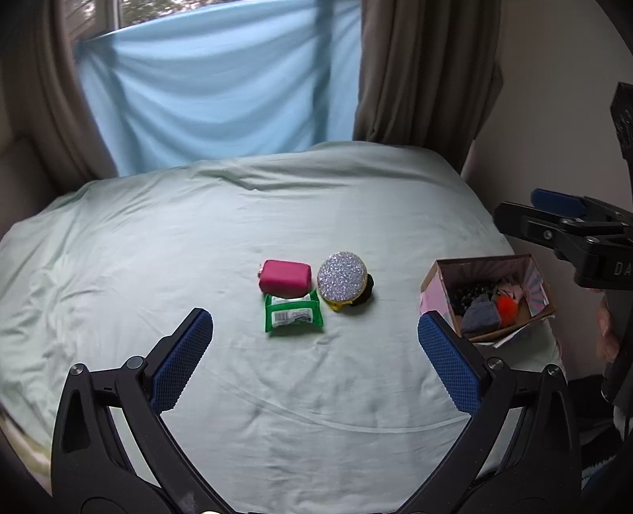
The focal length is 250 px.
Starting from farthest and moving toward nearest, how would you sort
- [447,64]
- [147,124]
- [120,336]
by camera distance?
[147,124], [447,64], [120,336]

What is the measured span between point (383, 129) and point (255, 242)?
56.0 cm

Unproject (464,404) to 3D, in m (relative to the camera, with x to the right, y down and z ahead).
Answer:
(0.053, 0.054, 0.064)

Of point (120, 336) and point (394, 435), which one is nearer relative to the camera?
point (394, 435)

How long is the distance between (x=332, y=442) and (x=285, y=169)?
673 millimetres

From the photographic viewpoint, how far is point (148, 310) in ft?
1.37

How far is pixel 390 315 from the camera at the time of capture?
0.45 meters

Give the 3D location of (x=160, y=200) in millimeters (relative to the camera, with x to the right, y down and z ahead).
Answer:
(-486, -171, 635)

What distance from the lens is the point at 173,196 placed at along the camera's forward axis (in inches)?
25.45

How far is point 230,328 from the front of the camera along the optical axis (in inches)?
16.38

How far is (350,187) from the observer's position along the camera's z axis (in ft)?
2.24

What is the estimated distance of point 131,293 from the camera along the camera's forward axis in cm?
43.4

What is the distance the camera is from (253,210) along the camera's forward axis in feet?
2.01

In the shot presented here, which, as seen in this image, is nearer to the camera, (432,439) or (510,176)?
(432,439)

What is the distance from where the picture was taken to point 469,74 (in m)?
0.54

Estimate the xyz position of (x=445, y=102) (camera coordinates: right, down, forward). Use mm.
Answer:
(474, -555, 663)

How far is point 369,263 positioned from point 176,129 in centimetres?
82.2

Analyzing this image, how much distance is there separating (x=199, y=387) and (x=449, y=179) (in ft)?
2.89

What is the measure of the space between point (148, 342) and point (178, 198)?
44.5 cm

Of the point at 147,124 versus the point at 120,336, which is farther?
the point at 147,124

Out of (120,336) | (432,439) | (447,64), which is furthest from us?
(447,64)

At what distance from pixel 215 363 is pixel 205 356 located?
2.3cm

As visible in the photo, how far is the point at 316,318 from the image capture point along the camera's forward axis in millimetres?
420
